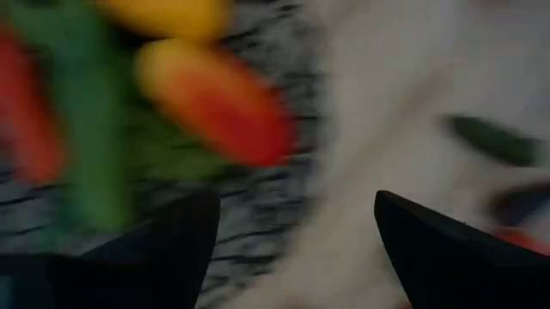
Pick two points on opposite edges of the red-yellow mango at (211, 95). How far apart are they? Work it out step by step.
Real size ≈ 12.2 cm
Endpoints: (144, 45), (288, 153)
Apparent size = √((288 − 144)² + (153 − 45)²) = 180 px
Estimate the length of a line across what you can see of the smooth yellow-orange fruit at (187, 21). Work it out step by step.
Real size ≈ 7.8 cm
Endpoints: (117, 21), (228, 21)
Apparent size = 228 − 117 = 111 px
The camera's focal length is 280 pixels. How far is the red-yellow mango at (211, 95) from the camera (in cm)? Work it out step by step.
Distance = focal length × real size / apparent size = 280 × 12.2 / 180 = 19.0 cm
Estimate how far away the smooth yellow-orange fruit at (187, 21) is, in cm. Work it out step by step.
Distance = focal length × real size / apparent size = 280 × 7.8 / 111 = 19.7 cm
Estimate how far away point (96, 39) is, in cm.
19.8
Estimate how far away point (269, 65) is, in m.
0.280
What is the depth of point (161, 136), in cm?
22.0
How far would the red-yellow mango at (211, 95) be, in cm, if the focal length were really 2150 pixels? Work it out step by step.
Distance = focal length × real size / apparent size = 2150 × 12.2 / 180 = 145.7 cm
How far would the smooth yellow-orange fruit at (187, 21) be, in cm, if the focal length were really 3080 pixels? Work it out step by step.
Distance = focal length × real size / apparent size = 3080 × 7.8 / 111 = 216.4 cm
